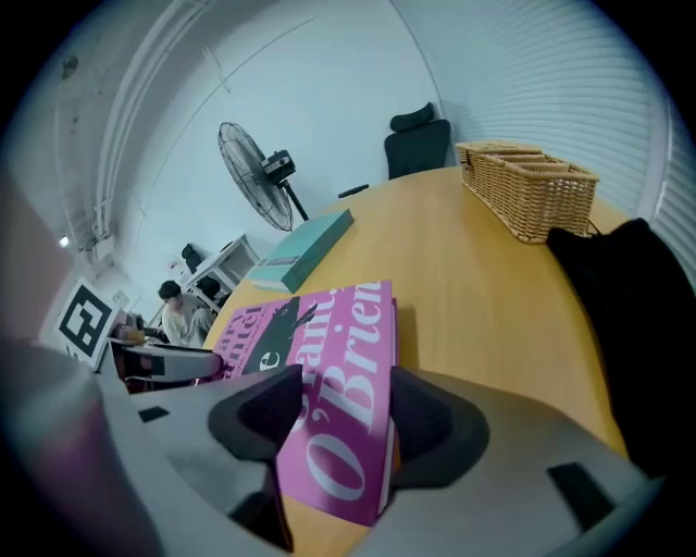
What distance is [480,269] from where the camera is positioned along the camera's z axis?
0.491ft

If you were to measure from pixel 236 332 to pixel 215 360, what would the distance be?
44 millimetres

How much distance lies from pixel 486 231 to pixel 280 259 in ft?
1.179

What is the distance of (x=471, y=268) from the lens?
0.157 metres

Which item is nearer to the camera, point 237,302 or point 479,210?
point 479,210

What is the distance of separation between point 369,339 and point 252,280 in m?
0.320

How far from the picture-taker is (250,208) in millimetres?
1411

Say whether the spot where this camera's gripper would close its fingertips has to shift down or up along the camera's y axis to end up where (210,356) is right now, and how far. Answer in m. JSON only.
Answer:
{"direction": "down", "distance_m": 0.027}

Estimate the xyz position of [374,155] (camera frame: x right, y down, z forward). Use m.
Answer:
(0.196, -0.975, 1.055)

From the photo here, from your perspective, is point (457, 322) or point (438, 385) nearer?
point (438, 385)

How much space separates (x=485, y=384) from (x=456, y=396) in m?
0.068

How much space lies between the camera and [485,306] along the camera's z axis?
12.2cm

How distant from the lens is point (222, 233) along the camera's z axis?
5.276ft

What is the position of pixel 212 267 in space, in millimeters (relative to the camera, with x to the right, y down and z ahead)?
(-1281, -154, 1285)

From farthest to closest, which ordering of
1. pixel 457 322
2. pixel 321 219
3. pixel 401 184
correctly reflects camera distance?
pixel 401 184 → pixel 321 219 → pixel 457 322

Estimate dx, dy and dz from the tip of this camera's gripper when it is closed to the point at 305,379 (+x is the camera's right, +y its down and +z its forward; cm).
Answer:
(-2.3, 1.3, -0.5)

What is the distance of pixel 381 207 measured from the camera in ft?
1.300

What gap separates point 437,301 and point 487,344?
0.060 metres

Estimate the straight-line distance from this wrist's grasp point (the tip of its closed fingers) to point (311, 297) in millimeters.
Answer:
58

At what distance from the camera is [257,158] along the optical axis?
0.754m

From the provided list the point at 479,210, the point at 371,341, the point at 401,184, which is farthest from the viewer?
the point at 401,184

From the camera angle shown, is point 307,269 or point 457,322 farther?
point 307,269

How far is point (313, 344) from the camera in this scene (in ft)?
0.374

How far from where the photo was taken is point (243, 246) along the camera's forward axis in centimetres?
166.6

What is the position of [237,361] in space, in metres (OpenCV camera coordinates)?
(-0.106, 0.075, 0.131)

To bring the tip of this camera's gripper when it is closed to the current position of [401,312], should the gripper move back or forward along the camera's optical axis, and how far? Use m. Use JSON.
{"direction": "forward", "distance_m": 0.052}

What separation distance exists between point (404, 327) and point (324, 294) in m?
0.079
